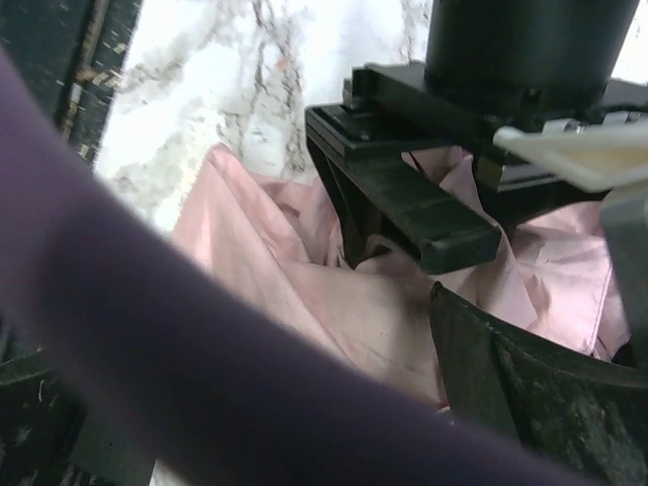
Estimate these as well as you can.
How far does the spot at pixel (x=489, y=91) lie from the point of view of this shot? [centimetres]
11.4 centimetres.
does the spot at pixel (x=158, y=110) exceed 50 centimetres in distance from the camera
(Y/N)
N.
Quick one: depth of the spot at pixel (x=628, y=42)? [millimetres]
282 millimetres.
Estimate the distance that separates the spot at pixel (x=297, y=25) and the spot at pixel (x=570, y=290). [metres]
0.217 metres.
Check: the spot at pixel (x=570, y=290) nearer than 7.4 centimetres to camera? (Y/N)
N.
